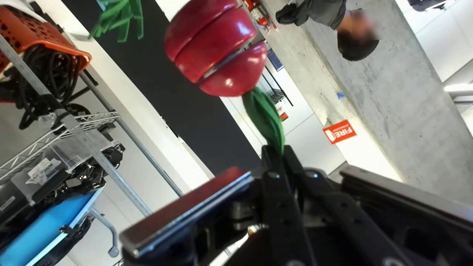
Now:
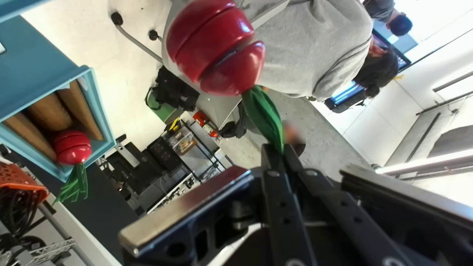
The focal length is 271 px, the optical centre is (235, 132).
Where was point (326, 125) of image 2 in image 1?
[402, 24]
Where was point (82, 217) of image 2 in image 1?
[134, 76]
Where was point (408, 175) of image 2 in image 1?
[467, 98]
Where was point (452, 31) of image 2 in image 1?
out of view
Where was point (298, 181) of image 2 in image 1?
on the gripper
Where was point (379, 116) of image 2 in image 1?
[457, 25]
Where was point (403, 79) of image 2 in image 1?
out of view
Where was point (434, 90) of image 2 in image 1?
out of view
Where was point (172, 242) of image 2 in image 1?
on the gripper
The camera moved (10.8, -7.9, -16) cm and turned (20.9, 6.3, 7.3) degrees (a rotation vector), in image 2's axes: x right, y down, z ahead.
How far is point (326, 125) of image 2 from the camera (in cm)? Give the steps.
Same point in image 1: (402, 24)
Lens distortion: small
With the camera's turn undone = (402, 24) rotated by (-20.9, -6.3, -7.3) degrees = (345, 115)
Parallax in x = 345 - 326 = 19 px
Pixels from centre = 345 - 235 = 110 px
Depth = (focal length * move right - pixels from centre * move ahead) / parallax = (271 * 10.8 - 110 * (-16)) / 19 = (2926.8 - (-1760)) / 19 = 4686.8 / 19 = 246.7 cm
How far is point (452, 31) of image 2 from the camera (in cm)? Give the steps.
Same point in image 1: out of view, so can't triangulate
Depth: about 474.2 cm
